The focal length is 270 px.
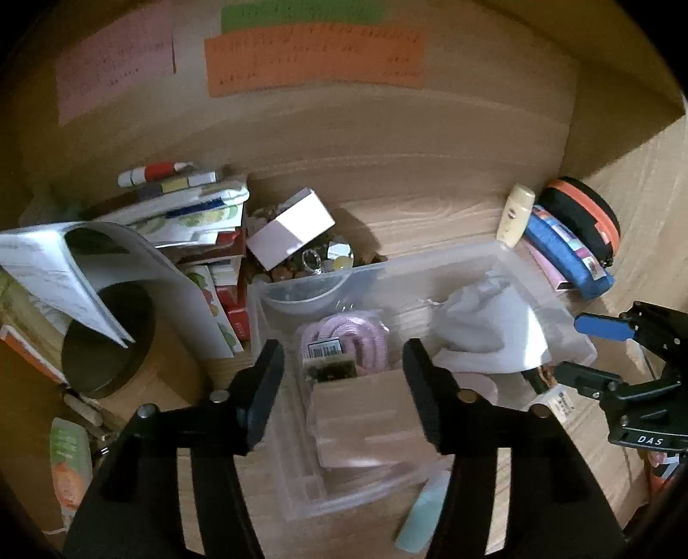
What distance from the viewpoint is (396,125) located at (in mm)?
240

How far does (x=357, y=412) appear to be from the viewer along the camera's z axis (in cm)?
11.9

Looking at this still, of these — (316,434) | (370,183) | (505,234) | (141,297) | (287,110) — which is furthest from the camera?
(505,234)

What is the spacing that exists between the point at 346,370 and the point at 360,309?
3.76 inches

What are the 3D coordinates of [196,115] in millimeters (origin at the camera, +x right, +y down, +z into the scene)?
(-133, -146, 178)

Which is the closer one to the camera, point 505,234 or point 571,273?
point 571,273

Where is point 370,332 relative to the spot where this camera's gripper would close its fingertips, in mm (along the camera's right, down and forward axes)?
(23, 12, 93)

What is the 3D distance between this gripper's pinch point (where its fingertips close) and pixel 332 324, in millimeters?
94

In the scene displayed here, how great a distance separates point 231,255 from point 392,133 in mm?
202

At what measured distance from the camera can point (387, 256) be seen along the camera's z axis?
1.169 ft

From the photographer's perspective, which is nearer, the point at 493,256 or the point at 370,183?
the point at 493,256

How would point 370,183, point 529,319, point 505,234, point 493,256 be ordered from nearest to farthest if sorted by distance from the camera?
point 529,319 → point 493,256 → point 370,183 → point 505,234

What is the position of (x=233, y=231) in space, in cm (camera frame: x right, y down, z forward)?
(-6.9, -2.9, 15.2)

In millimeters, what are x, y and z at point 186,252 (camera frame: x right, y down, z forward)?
(-100, -16, 145)

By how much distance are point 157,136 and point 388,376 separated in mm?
274

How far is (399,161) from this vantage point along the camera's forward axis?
270 mm

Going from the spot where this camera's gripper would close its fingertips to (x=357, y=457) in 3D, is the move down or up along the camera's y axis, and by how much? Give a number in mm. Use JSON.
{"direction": "down", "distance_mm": 56}

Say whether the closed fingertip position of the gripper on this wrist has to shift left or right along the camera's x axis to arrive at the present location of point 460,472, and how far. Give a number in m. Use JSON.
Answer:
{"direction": "right", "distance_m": 0.028}

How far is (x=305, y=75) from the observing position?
184 millimetres

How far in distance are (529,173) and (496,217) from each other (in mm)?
98

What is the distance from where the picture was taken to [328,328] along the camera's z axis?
0.726 ft

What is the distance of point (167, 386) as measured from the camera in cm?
11.9

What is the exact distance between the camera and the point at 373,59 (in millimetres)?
185

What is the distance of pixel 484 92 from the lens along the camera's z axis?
225 mm

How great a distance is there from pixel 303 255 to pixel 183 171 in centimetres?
13.6

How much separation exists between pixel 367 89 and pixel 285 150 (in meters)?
0.10

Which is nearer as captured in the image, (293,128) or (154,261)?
(154,261)
